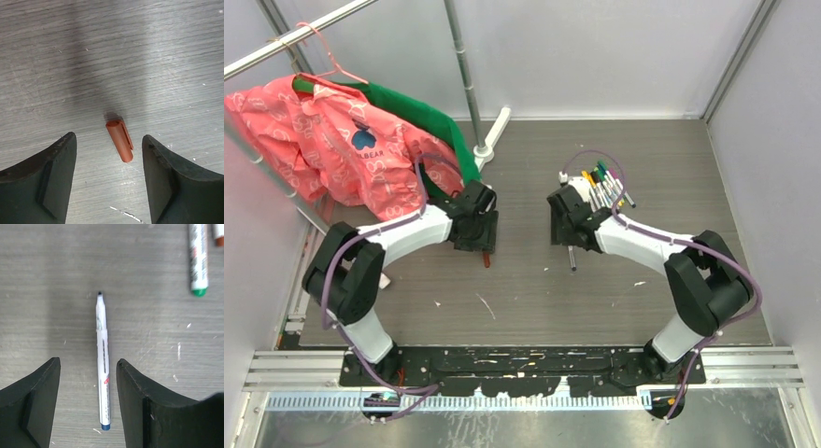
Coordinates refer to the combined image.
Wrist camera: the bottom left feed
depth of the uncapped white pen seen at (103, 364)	186 millimeters
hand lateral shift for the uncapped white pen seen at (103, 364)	right: 15 millimeters
